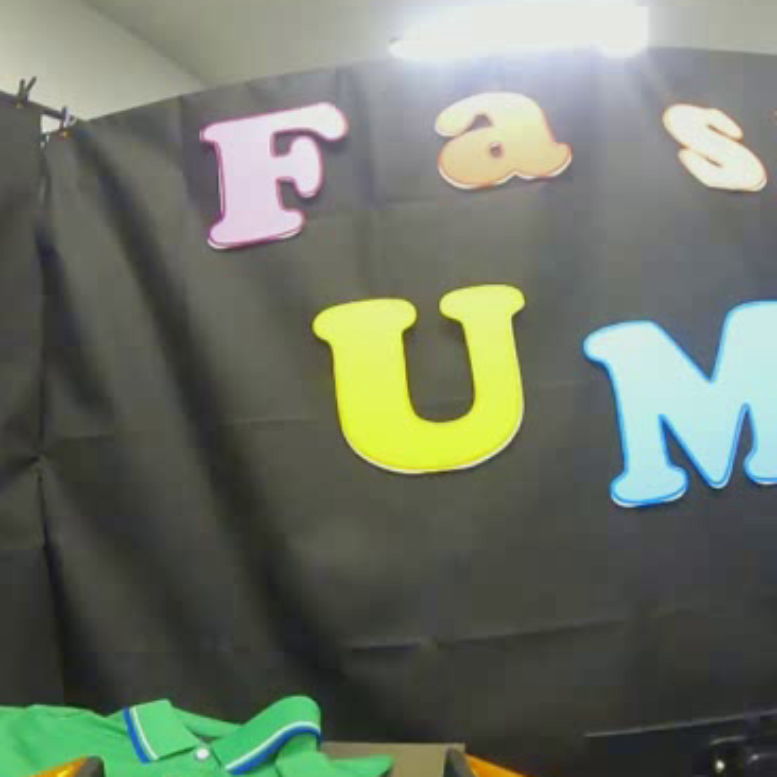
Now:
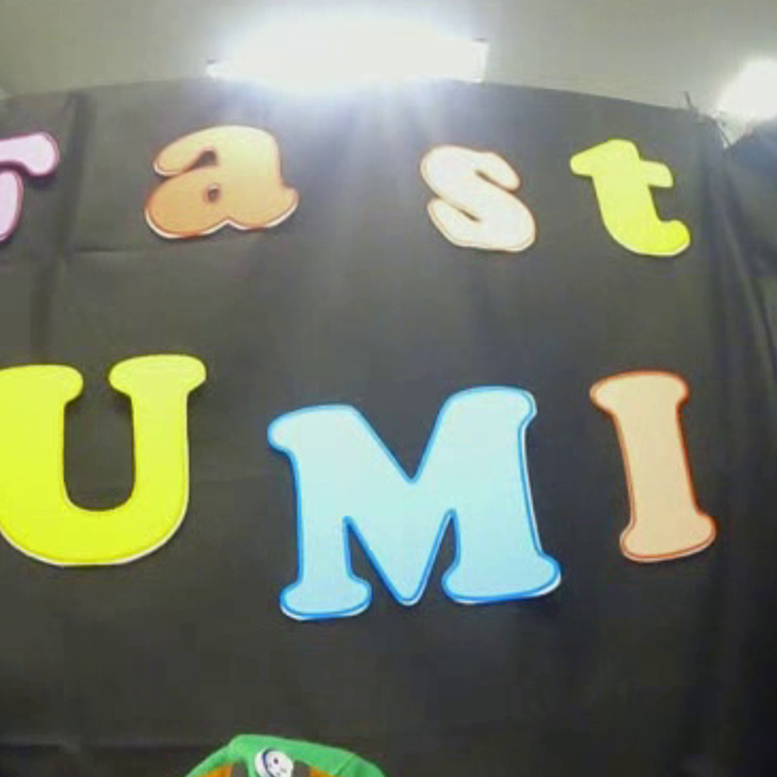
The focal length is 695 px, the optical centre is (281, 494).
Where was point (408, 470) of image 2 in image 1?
[706, 372]
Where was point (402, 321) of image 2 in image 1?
[677, 251]
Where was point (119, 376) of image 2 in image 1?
[449, 305]
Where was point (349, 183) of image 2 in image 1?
[607, 138]
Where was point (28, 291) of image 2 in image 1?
[347, 239]
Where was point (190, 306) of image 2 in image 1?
[495, 245]
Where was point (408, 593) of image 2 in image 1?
[718, 477]
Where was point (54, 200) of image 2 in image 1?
[351, 161]
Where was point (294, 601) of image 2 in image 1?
[622, 490]
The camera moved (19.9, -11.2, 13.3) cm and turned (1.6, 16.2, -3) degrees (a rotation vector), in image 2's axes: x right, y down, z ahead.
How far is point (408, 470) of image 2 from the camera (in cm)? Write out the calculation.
Match in image 1: (706, 372)
Lens distortion: too large to triangulate
Estimated depth ≈ 87.4 cm
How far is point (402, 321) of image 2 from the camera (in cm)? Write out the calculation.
Match in image 1: (677, 251)
Lens distortion: too large to triangulate
Estimated depth ≈ 90.9 cm
